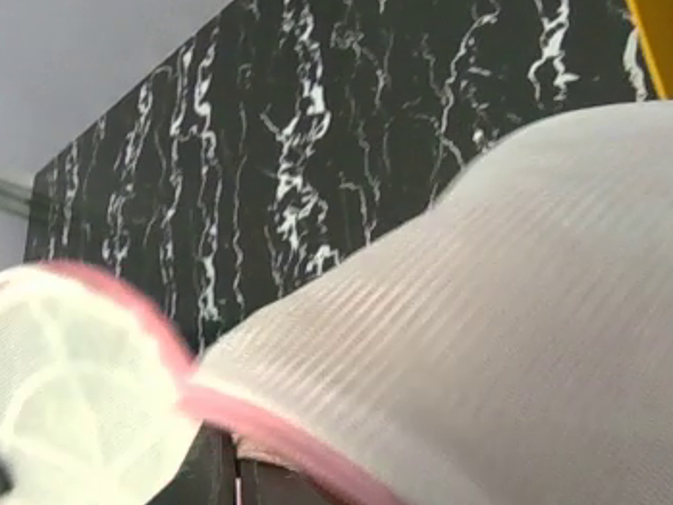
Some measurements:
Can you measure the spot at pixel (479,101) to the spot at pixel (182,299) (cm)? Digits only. 30.4
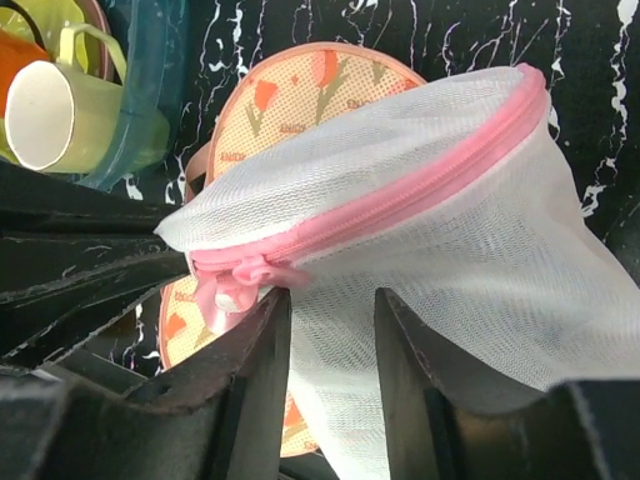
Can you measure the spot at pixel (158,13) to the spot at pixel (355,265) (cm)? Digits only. 32.1
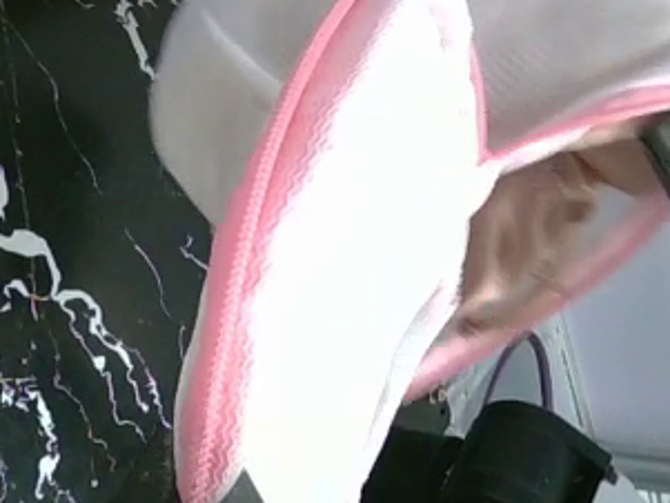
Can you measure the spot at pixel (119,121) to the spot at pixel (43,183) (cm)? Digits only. 5.6
